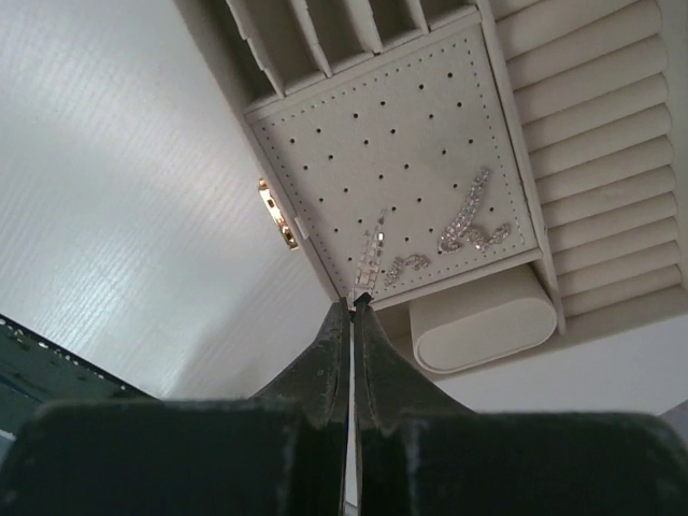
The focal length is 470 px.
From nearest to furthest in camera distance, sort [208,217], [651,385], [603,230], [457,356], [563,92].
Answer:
[563,92], [603,230], [457,356], [208,217], [651,385]

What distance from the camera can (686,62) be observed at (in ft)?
0.544

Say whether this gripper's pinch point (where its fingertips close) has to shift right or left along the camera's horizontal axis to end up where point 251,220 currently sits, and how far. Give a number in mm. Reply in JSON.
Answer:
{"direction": "left", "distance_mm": 62}

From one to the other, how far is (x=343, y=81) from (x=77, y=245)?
0.234m

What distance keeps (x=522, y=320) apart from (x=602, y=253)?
5.0 cm

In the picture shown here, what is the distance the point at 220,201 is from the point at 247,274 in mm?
55

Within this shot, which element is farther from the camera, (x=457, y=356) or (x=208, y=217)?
(x=208, y=217)

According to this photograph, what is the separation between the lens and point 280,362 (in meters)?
0.358

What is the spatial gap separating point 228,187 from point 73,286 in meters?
0.145

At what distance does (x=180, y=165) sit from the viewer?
0.282 metres

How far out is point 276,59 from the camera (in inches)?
7.16

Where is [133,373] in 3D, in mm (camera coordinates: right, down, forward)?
(-168, 92, 374)

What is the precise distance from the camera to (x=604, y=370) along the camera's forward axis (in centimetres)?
34.3

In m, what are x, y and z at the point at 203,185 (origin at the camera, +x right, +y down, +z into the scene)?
(-0.086, -0.045, 0.287)

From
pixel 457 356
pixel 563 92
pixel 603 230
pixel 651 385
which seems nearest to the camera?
pixel 563 92

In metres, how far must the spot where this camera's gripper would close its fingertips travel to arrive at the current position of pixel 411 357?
0.106

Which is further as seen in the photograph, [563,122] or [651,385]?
[651,385]

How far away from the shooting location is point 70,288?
1.097 ft

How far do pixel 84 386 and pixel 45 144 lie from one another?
203 millimetres

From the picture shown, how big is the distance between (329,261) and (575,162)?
118mm

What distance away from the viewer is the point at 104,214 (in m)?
0.303

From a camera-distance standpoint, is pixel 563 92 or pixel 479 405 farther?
pixel 479 405

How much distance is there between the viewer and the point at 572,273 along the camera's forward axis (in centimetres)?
22.3

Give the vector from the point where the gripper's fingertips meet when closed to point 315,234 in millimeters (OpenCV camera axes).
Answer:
(-16, -28, 65)

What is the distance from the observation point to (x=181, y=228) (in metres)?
0.304

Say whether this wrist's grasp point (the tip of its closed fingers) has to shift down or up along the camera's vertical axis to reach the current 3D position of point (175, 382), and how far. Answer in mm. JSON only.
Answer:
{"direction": "down", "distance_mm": 83}

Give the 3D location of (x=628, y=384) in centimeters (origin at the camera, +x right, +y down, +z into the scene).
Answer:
(21.9, 9.7, 34.8)
